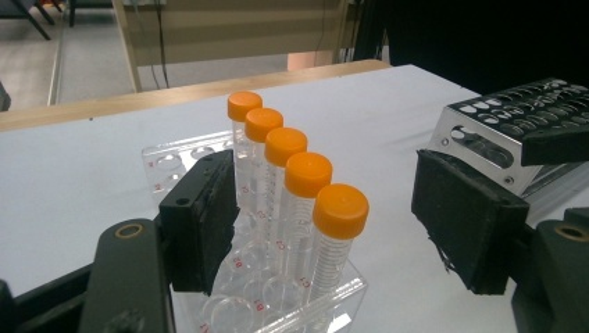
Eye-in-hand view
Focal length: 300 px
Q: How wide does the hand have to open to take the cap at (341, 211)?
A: 0.8 inches.
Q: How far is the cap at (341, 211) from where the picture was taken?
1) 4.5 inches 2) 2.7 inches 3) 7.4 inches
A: 1)
